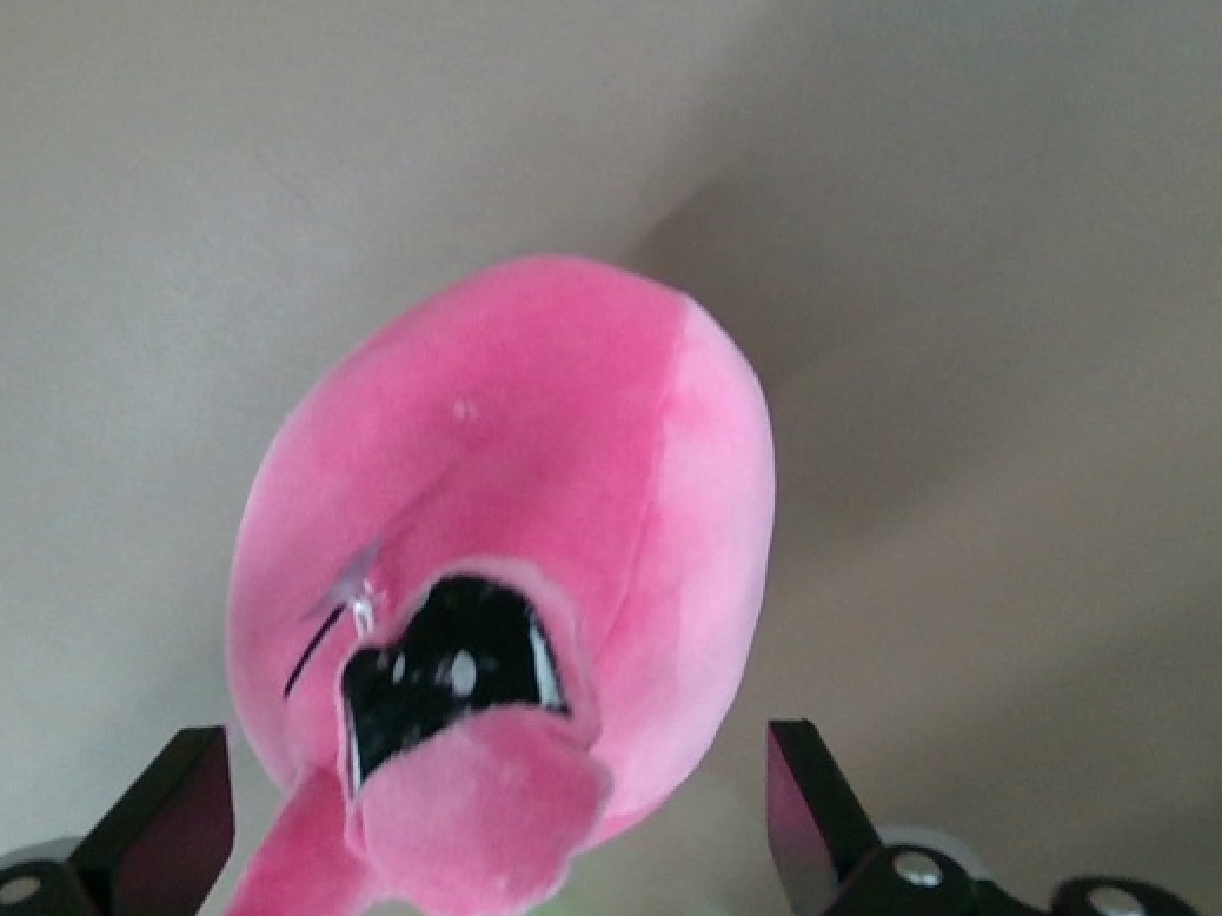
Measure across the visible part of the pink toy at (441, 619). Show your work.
Real size: about 15.3 cm
Opposite edges: (231, 598), (744, 650)
Size in pixels = sqrt((744 - 231)^2 + (650 - 598)^2) = 516 px
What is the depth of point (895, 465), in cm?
54.2
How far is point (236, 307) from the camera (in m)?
0.55
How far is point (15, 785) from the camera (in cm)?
80.0
